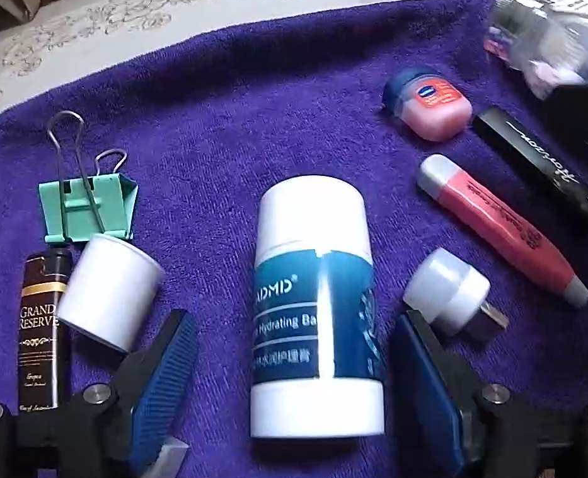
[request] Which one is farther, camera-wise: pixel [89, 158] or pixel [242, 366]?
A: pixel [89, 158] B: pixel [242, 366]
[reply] A
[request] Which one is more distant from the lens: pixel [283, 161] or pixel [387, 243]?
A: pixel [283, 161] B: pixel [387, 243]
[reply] A
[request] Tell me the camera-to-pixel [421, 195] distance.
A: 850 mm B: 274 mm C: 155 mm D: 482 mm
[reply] C
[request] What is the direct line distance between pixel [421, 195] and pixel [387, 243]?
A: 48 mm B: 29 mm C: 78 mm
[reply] B
